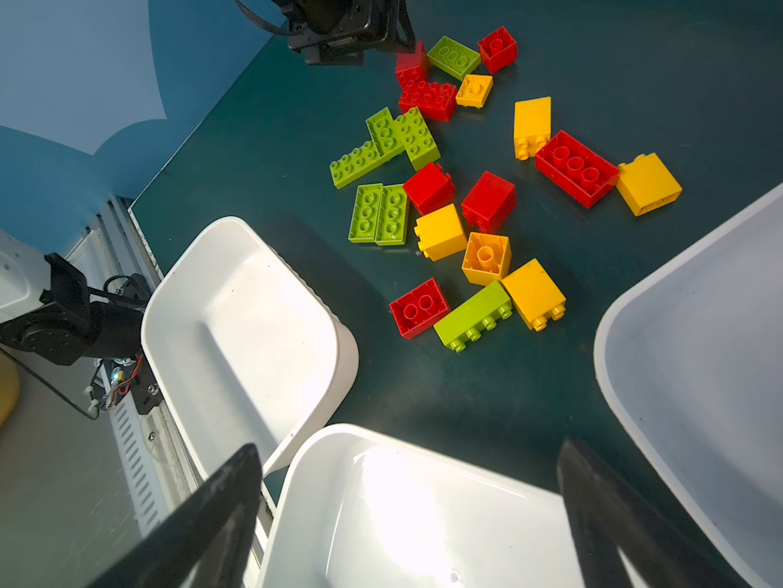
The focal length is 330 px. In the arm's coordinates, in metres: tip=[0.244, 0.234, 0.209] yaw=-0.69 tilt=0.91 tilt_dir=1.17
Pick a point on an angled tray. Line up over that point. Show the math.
Angled tray: at (389, 508)
Spot straight below the gripper: (484, 430)
Offset right in the image ≈ -0.082 m
Offset up in the image ≈ -0.055 m
Image right, in the arm's axes = (cos(yaw), sin(yaw)) = (cos(-0.69), sin(-0.69)) = (0.771, -0.637)
Image up, in the arm's axes = (-sin(yaw), cos(yaw)) = (0.637, 0.771)
Move = offset right × image right + offset up × image up = -0.082 × (0.771, -0.637) + (-0.055) × (0.637, 0.771) = (-0.098, 0.010) m
Target = tip + move = (0.244, 0.234) + (-0.098, 0.010) = (0.146, 0.244) m
Length of the move = √((-0.098)² + 0.010²) = 0.099 m
Lined up before the move (within 0.02 m)? 0.099 ≥ 0.02, so no
